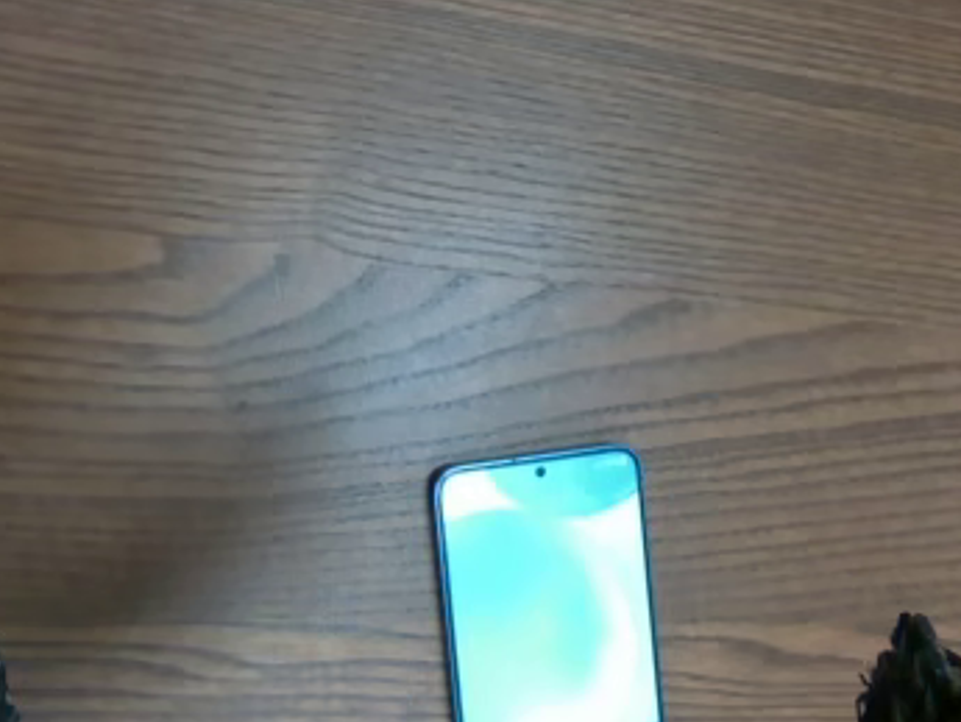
<question>How far do I shift left or right to line up with the phone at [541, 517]? A rough figure will do.</question>
<answer>right 3 centimeters</answer>
<question>What's the forward offset of the phone from the fingertips along the tool axis? A rough figure will do.</question>
<answer>18 centimeters</answer>
